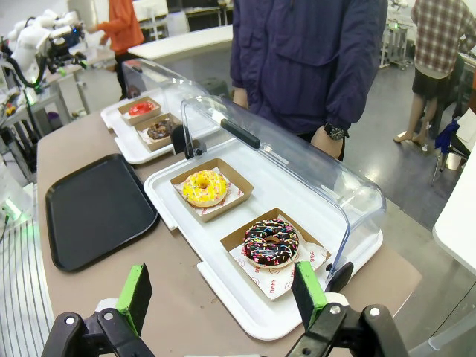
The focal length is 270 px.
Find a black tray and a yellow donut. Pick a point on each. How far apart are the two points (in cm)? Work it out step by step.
Black tray: at (100, 208), depth ≈ 57.7 cm
Yellow donut: at (205, 187), depth ≈ 56.0 cm
Offset across the image ≈ 26.3 cm
Depth offset = 57.7 - 56.0 = 1.7 cm
Total distance = √(offset across the image² + depth offset²) = √(26.3² + 1.7²) = 26.4 cm
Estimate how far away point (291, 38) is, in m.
0.612
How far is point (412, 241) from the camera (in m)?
1.333
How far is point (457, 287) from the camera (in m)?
1.028
